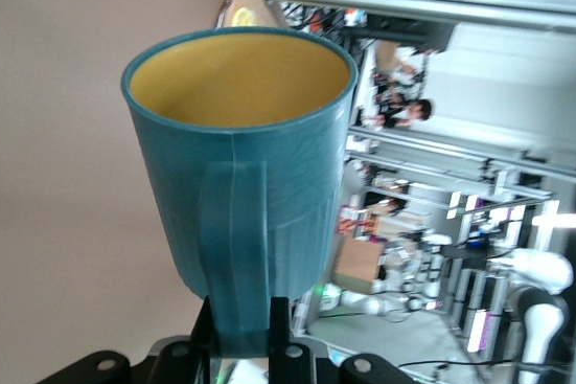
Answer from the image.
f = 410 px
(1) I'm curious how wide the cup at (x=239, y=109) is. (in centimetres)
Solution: The cup at (x=239, y=109): about 6.3 cm.
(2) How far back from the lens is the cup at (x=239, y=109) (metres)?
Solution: Approximately 0.175 m.
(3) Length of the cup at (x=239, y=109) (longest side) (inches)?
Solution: My estimate is 4.3 in.
